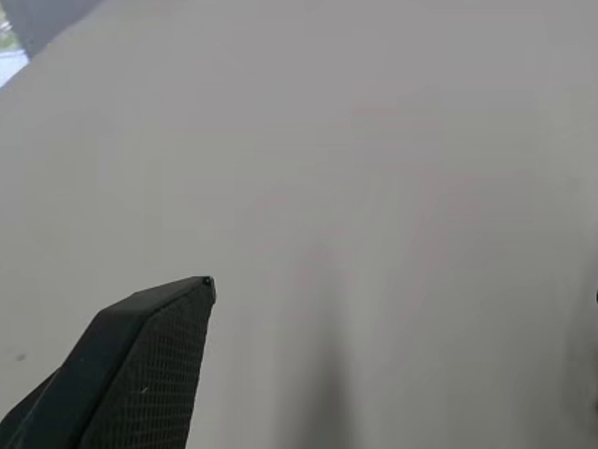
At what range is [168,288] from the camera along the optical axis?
95mm

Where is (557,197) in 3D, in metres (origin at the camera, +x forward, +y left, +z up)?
(0.181, -0.085, 0.009)

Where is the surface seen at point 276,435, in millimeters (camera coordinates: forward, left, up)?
(142, 5, -53)

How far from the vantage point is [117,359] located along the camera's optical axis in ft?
0.22

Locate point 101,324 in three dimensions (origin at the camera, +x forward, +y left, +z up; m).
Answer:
(0.076, 0.026, -0.013)

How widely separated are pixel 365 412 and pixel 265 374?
0.03 m

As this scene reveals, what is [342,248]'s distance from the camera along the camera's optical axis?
0.612 feet

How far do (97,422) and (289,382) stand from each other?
0.10 m

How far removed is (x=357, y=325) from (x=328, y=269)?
0.03 meters

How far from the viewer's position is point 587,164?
7.45 inches

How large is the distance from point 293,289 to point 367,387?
43 mm

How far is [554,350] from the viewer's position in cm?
13.9

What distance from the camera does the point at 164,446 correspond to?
0.258 feet

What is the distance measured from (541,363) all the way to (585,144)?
97mm

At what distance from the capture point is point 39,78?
344 millimetres

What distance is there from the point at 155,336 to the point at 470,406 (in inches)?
3.50

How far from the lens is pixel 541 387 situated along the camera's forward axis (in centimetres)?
13.2

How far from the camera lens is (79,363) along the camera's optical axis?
6.9cm
